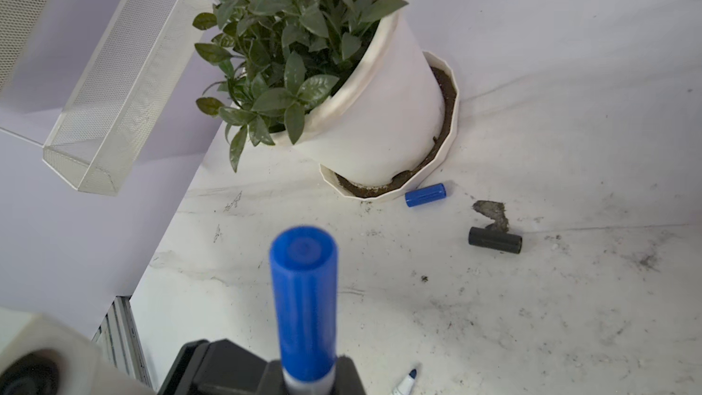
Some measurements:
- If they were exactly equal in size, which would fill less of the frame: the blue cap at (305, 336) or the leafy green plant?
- the leafy green plant
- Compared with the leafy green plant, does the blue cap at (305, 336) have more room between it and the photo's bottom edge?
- no
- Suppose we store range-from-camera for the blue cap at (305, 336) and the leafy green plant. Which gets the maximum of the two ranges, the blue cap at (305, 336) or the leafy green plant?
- the leafy green plant
